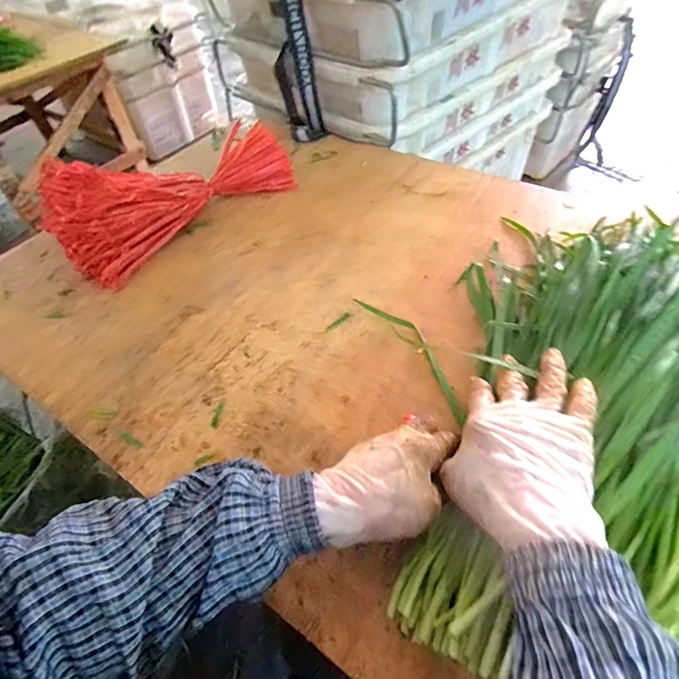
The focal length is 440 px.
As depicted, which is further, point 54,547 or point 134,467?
point 134,467

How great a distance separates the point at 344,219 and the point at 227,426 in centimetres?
32.7

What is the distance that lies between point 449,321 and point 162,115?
1.558 meters

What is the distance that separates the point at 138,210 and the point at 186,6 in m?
1.420

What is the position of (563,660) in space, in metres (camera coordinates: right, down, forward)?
(0.094, 0.135, 0.184)

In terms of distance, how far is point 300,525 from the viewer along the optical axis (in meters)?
0.257

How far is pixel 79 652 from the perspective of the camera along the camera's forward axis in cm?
22.9

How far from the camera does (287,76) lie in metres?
0.728

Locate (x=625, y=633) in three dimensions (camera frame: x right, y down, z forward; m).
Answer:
(0.119, 0.122, 0.182)

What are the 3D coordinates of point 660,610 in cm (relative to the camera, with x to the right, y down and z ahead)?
(17.9, 15.1, 24.4)

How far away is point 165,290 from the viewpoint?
1.725 feet

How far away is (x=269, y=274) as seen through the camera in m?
0.542

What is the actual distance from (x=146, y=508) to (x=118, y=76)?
1.453m

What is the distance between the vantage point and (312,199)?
0.631 meters

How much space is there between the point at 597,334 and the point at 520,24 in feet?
2.591

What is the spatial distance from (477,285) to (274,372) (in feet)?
0.778

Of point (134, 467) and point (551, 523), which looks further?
point (134, 467)

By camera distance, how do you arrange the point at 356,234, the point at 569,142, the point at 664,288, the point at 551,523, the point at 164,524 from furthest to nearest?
the point at 569,142 > the point at 356,234 > the point at 664,288 > the point at 164,524 > the point at 551,523

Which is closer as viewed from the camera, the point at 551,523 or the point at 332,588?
the point at 551,523

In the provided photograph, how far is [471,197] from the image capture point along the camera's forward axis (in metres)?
0.613

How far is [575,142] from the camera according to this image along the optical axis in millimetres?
1465

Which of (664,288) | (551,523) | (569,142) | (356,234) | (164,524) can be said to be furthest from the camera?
(569,142)

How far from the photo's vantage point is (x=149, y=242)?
56.1 cm
